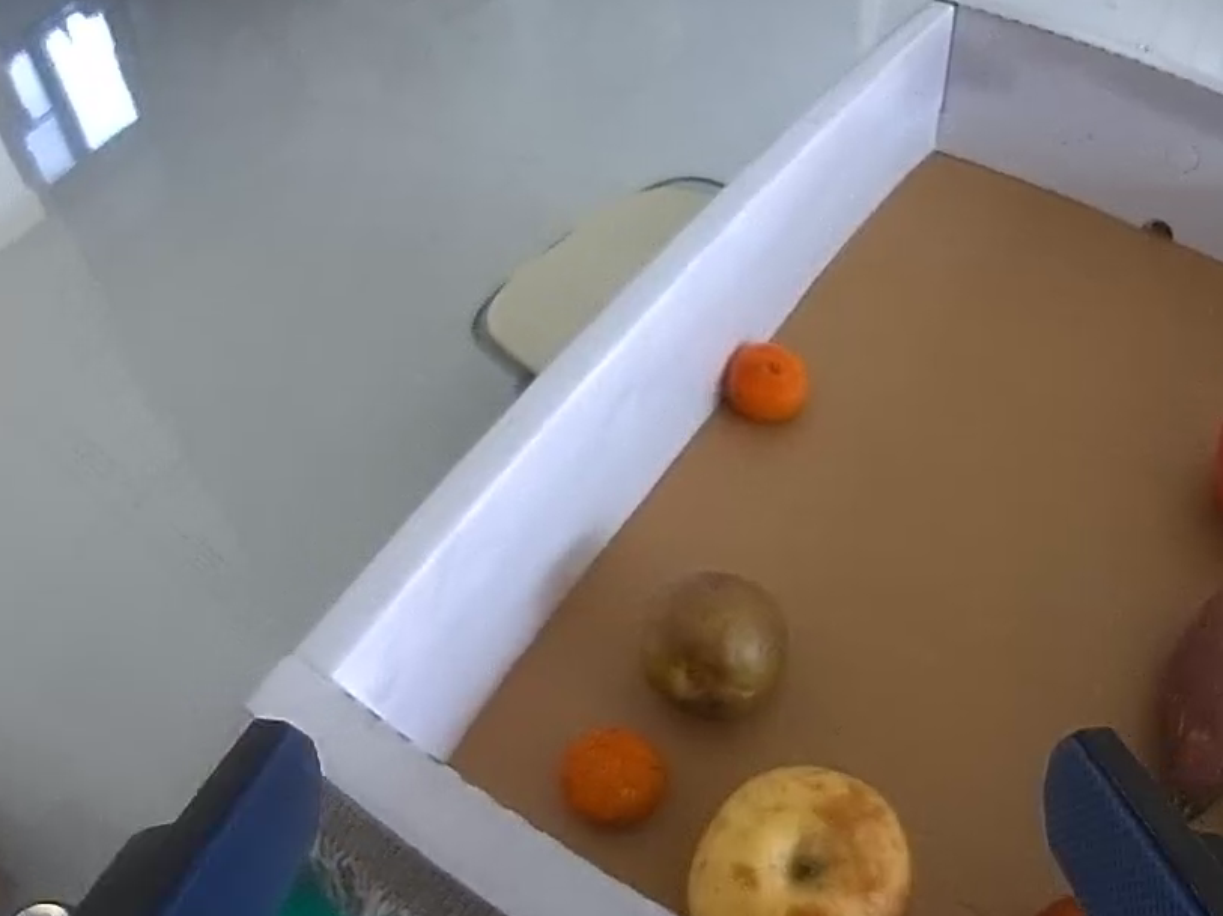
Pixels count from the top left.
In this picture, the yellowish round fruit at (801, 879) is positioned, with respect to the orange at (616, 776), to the right.
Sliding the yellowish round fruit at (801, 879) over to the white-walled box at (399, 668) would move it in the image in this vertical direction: up.
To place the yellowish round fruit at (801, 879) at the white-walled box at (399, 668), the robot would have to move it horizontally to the left in the image.
